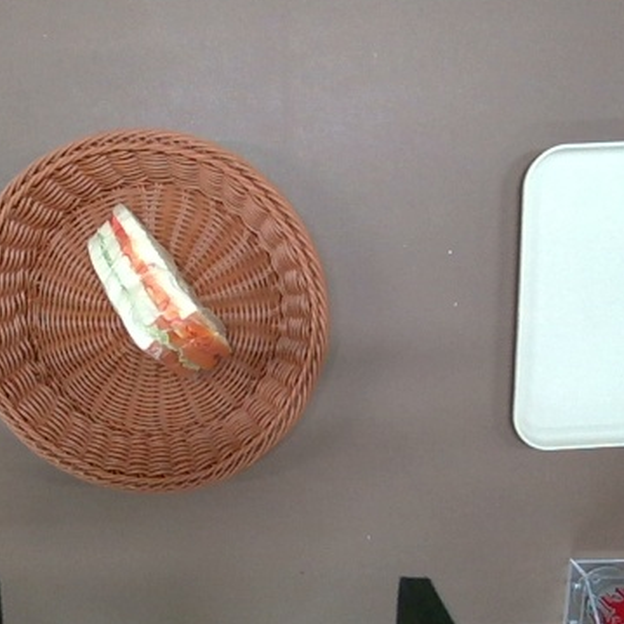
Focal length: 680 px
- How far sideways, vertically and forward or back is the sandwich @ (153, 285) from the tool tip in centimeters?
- About 5.9 cm to the left, 6.0 cm up and 33.6 cm forward.
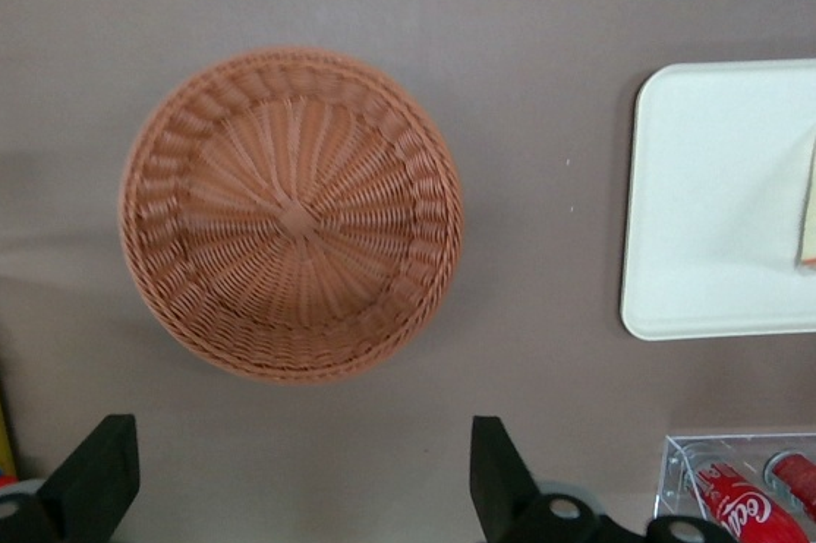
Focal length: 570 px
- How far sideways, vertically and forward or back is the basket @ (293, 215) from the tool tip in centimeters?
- About 3.9 cm to the left, 1.6 cm up and 37.3 cm forward.
